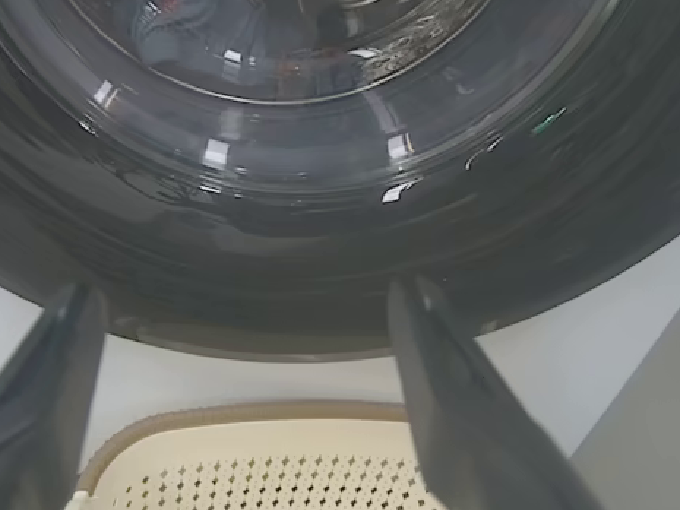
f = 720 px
Of the spot at pixel (525, 330) and the spot at pixel (35, 162), the camera is closer to the spot at pixel (35, 162).
In camera coordinates, the spot at pixel (348, 103) has a depth of 37.7 cm.
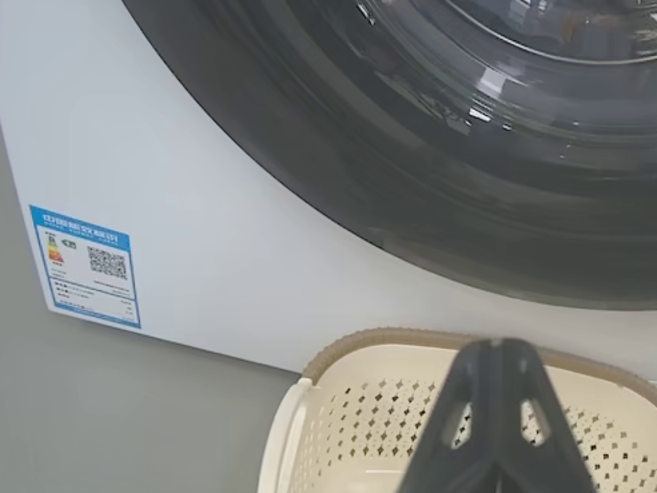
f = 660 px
Of the spot at pixel (273, 194) and the spot at pixel (390, 10), the camera is closer to the spot at pixel (390, 10).
In camera coordinates, the spot at pixel (322, 453) has a depth of 48.3 cm.
